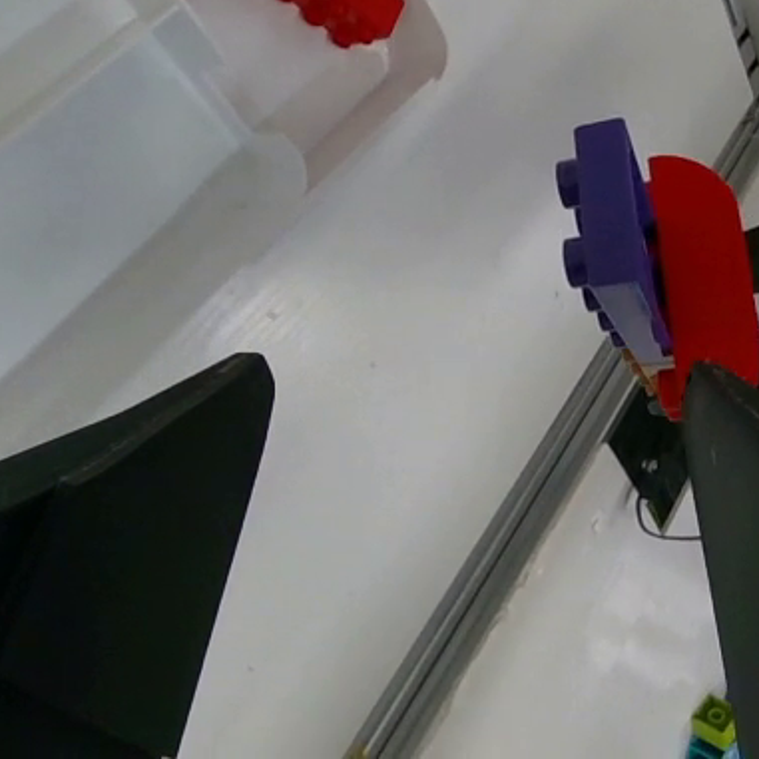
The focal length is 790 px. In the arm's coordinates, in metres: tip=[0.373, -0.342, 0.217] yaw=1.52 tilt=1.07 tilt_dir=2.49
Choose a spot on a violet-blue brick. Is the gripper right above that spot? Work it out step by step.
Violet-blue brick: at (616, 252)
Where the gripper would land: (96, 303)
Gap right in the image ~ 0.010 m
Gap up in the image ~ 0.025 m
Image right, in the arm's axes = (cos(yaw), sin(yaw)) = (cos(1.52), sin(1.52)) = (0.051, 0.999)
Image up, in the arm's axes = (-sin(yaw), cos(yaw)) = (-0.999, 0.051)
Move = gap right * image right + gap up * image up = 0.010 * (0.051, 0.999) + 0.025 * (-0.999, 0.051) = (-0.024, 0.011) m
Target = tip + move = (0.373, -0.342) + (-0.024, 0.011) = (0.349, -0.331) m
Length of the move = sqrt((-0.024)**2 + 0.011**2) = 0.026 m
Lined up (within 0.02 m)? 0.026 >= 0.02, so no
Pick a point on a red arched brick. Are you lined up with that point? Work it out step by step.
Red arched brick: at (708, 271)
Where the gripper would land: (96, 303)
Gap right in the image ~ 0.059 m
Gap up in the image ~ 0.019 m
Image right, in the arm's axes = (cos(yaw), sin(yaw)) = (cos(1.52), sin(1.52)) = (0.051, 0.999)
Image up, in the arm's axes = (-sin(yaw), cos(yaw)) = (-0.999, 0.051)
Move = gap right * image right + gap up * image up = 0.059 * (0.051, 0.999) + 0.019 * (-0.999, 0.051) = (-0.016, 0.060) m
Target = tip + move = (0.373, -0.342) + (-0.016, 0.060) = (0.357, -0.282) m
Length of the move = sqrt((-0.016)**2 + 0.060**2) = 0.062 m
Lined up (within 0.02 m)? 0.062 >= 0.02, so no
